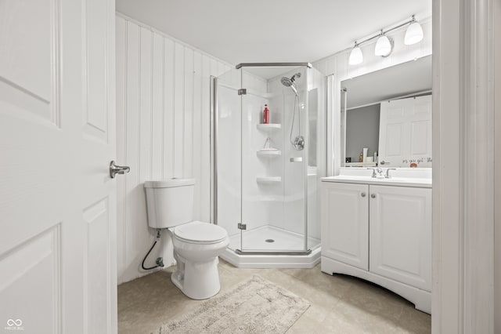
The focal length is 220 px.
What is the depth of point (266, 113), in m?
2.60
